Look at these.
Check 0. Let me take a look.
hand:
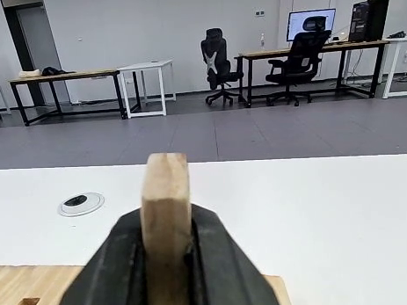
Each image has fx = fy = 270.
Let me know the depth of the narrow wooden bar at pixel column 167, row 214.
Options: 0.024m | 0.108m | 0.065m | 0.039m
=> 0.065m
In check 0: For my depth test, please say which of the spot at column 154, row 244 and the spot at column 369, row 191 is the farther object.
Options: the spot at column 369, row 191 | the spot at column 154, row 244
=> the spot at column 369, row 191
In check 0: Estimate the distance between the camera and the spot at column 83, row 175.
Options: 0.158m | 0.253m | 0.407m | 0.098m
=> 0.407m
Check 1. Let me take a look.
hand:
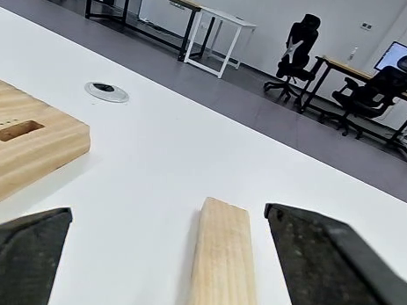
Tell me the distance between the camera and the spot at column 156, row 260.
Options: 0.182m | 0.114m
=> 0.182m
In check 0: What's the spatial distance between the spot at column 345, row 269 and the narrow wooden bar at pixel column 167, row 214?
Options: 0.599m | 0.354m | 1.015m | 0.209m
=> 0.209m
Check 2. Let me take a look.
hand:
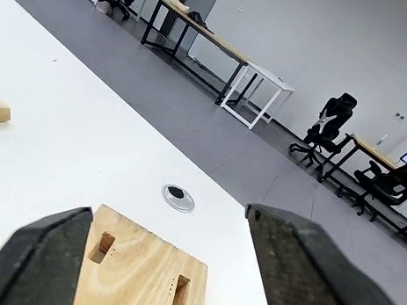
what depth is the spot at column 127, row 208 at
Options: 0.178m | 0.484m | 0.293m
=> 0.293m
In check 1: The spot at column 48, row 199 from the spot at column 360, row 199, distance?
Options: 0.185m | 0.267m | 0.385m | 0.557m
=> 0.385m
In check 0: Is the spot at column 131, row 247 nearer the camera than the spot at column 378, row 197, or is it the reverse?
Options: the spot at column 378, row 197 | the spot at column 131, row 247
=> the spot at column 131, row 247
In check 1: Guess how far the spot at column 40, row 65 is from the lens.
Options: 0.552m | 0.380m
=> 0.380m
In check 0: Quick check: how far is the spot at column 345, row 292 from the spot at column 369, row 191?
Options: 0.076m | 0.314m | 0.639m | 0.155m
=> 0.155m
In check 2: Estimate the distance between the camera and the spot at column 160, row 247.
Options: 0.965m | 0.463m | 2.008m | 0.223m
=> 0.223m
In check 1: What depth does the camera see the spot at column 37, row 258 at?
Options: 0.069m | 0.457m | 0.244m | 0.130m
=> 0.069m
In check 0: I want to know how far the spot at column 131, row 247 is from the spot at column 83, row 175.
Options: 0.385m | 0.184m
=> 0.385m
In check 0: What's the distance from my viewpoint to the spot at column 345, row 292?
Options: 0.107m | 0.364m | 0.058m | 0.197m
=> 0.197m
